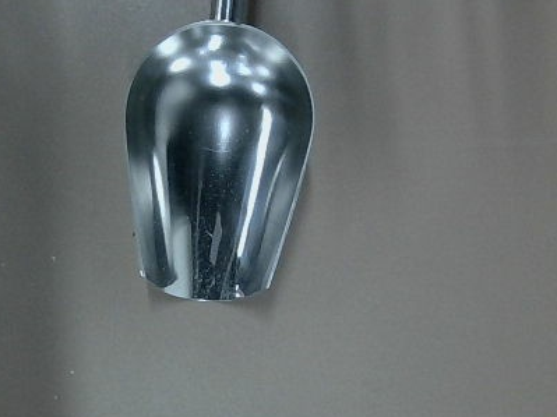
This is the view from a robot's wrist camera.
> Let me know whether the surface at <489, 112> is farther from the camera than 0.6 meters. Reply YES or NO.
NO.
> Say the depth of the surface at <408, 354>. [metres]
0.373
> How far do you reckon the surface at <187, 353> is from the surface at <408, 354>? [metres]
0.127
> How far off is the surface at <205, 70> from whoever took this picture? [metres]
0.325
> Could you tell me how far apart the surface at <205, 70> and the surface at <489, 112> really are? [metres]
0.173
> Check whether the surface at <443, 123> lies at a greater depth than the surface at <217, 149>. Reply YES or NO.
YES.
> Give me the range from the camera to the surface at <486, 361>. [metres]
0.379
> Estimate the distance between the camera and the surface at <187, 353>. [metres]
0.357
